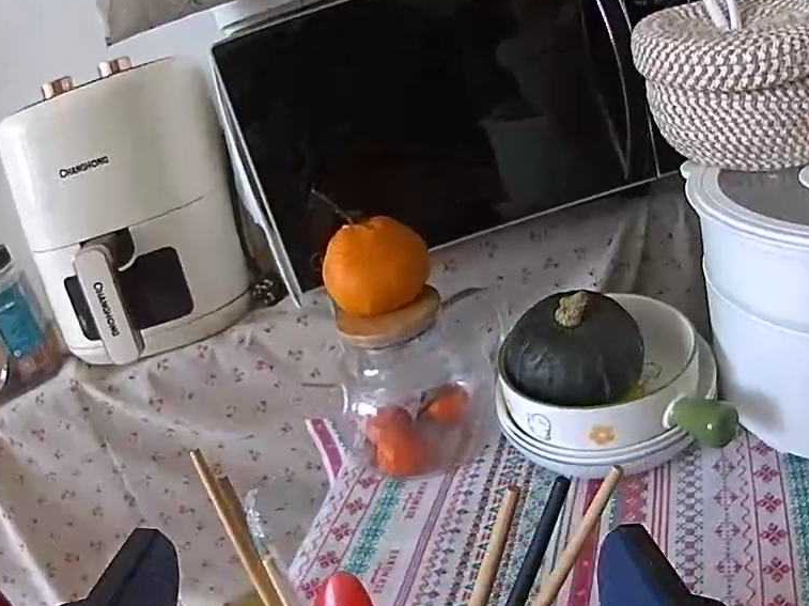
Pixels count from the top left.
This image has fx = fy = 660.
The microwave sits 54 cm from the camera.
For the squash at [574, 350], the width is 10 cm.
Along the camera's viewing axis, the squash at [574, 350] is 43 cm out.
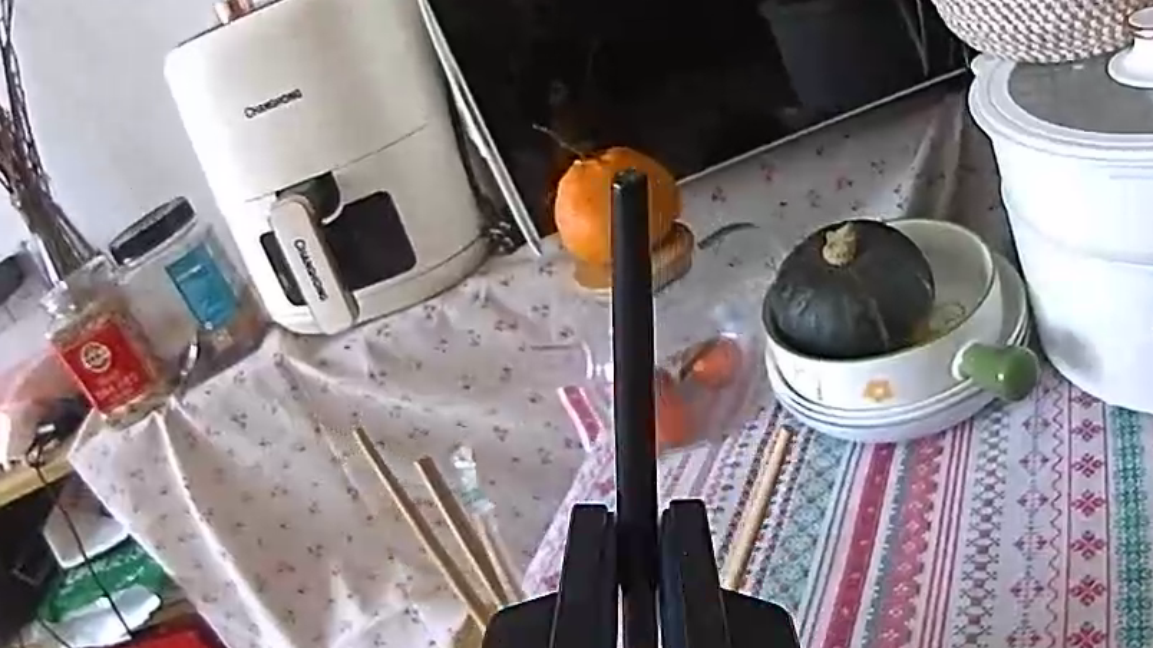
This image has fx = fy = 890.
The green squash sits 50 cm from the camera.
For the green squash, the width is 10 cm.
